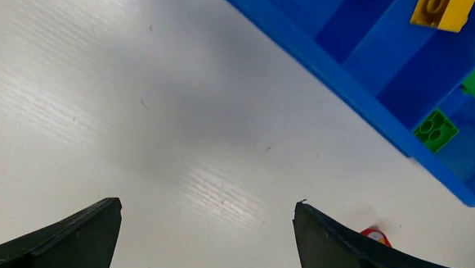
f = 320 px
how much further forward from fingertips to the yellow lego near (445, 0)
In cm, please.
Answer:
15.4 cm along the approach axis.
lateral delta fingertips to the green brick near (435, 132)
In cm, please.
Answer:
Around 20.1 cm right.
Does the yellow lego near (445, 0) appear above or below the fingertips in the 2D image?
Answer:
The yellow lego near (445, 0) appears above the fingertips in the 2D image.
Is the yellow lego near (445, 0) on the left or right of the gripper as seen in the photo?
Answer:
Right, no doubt.
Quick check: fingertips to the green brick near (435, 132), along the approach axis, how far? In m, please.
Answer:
It's 0.129 m.
